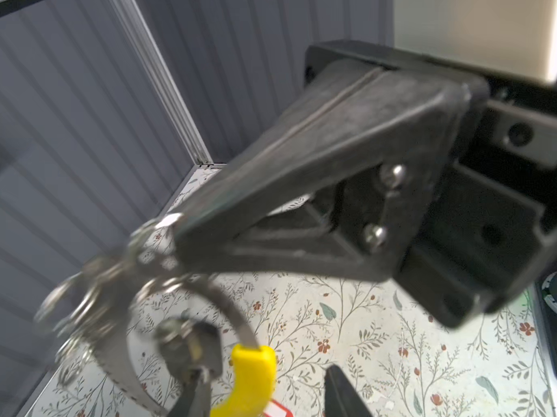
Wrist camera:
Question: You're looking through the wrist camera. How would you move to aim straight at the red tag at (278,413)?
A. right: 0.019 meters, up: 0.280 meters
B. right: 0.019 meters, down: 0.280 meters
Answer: B

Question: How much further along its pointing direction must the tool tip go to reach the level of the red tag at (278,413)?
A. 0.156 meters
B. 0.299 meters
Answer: A

